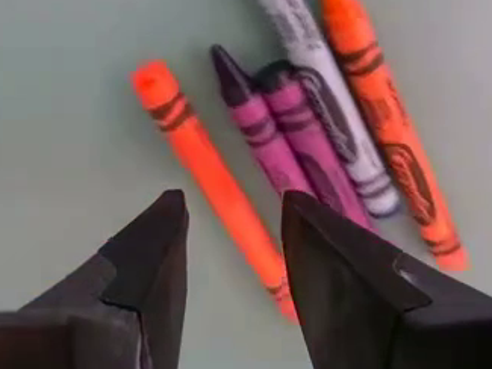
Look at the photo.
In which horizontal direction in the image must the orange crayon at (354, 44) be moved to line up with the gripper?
left
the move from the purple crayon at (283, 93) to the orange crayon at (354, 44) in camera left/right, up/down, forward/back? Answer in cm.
right: 1.4, then up: 1.0, then back: 0.2
